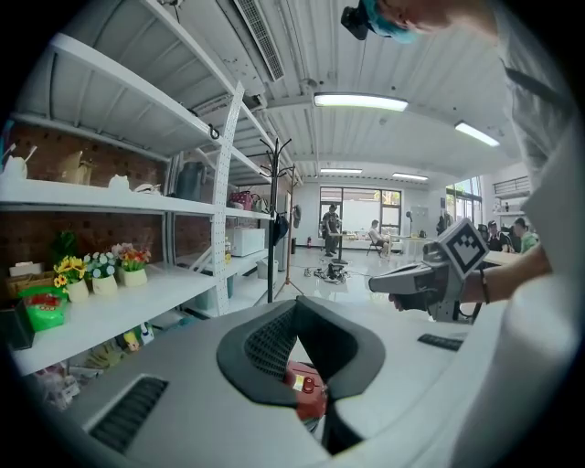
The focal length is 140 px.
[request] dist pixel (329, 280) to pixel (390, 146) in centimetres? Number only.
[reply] 335
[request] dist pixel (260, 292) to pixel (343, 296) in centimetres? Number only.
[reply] 110
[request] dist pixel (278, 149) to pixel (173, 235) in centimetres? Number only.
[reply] 120
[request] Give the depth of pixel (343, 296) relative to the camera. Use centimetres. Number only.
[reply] 173
